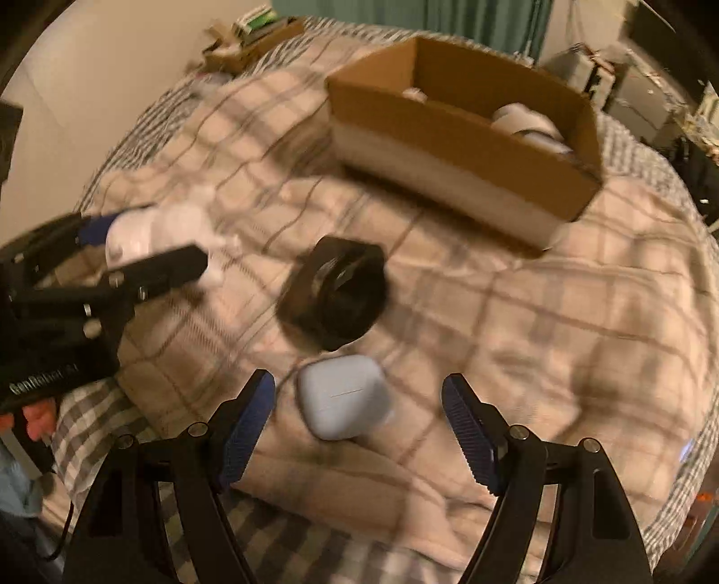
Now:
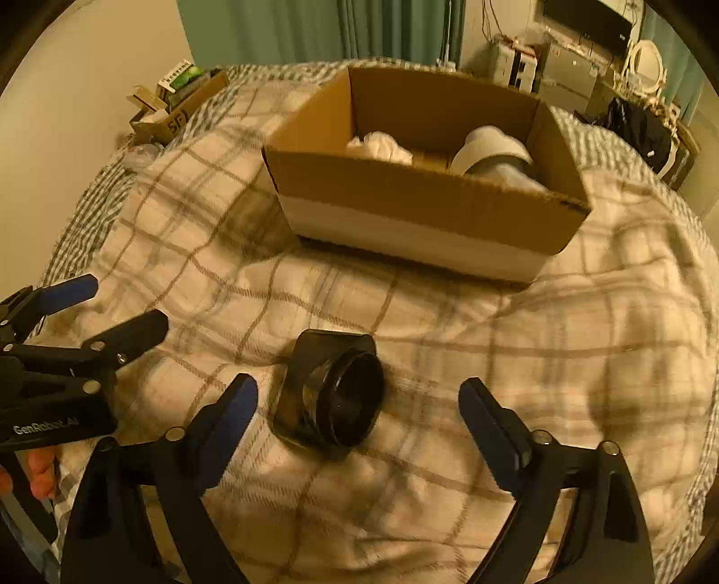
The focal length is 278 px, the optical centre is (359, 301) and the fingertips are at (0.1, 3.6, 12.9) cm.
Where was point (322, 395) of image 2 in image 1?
[326, 283]
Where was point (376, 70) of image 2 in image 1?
[445, 44]
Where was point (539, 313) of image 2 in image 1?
[541, 275]
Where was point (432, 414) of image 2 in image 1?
[420, 333]
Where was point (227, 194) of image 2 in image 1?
[287, 121]
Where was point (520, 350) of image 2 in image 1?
[515, 300]
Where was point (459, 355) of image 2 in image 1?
[457, 290]
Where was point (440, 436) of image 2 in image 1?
[422, 355]
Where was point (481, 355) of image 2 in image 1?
[478, 295]
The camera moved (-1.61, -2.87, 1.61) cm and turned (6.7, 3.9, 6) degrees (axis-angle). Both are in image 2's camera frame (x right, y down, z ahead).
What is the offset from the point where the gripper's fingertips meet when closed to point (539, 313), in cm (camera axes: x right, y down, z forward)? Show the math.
Match in image 1: (541, 275)
Lens distortion: too large to triangulate
Estimated depth ≈ 16.4 cm
Right of the camera ≈ 12.6 cm
Down from the camera ≈ 0.8 cm
Offset = (right, down, depth) - fingertips = (12.6, 0.8, 16.4) - (0.1, 3.6, 12.9) = (12.5, -2.8, 3.5) cm
Would closing now pinch that exact spot? no
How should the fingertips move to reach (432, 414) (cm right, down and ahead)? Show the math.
Match in image 1: (420, 333)
Lens distortion: too large to triangulate
Estimated depth ≈ 15.4 cm
Right of the camera ≈ 4.4 cm
Down from the camera ≈ 6.8 cm
Offset = (right, down, depth) - fingertips = (4.4, 6.8, 15.4) - (0.1, 3.6, 12.9) = (4.3, 3.2, 2.5) cm
Would closing now pinch that exact spot? no
